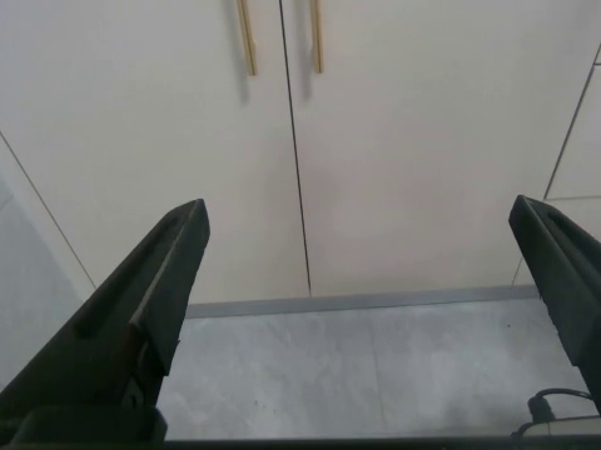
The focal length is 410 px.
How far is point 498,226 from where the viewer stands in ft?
2.287

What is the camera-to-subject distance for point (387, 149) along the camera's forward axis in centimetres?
60.2

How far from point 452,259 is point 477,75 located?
0.349 m

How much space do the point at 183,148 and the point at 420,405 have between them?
61.0 cm

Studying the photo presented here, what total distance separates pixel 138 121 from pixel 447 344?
0.702 m

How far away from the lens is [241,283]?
79.1 cm

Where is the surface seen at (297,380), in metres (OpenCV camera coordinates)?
(-0.005, 0.307, 0.802)

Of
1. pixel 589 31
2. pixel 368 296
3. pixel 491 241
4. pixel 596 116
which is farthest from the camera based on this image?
pixel 368 296

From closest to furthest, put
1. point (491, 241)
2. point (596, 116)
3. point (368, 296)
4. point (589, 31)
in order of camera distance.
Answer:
point (589, 31) → point (596, 116) → point (491, 241) → point (368, 296)

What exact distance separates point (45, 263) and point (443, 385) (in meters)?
0.744

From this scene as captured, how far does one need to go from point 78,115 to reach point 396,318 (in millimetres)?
692

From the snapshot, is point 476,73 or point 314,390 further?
point 314,390

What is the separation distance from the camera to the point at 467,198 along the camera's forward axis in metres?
0.658

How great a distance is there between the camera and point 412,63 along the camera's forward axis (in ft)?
1.703

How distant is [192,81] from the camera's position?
539 mm

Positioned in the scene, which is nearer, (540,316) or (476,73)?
(476,73)

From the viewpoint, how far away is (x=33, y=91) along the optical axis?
54.6 centimetres

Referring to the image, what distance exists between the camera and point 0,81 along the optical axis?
1.765 feet

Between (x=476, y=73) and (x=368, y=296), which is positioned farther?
(x=368, y=296)

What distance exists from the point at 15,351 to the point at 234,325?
0.390m

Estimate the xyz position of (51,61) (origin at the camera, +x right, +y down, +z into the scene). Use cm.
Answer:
(-30.2, -19.9, 52.2)

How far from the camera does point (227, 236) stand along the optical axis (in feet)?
2.338

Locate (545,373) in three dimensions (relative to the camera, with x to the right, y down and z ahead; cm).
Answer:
(48.0, 29.1, 75.7)
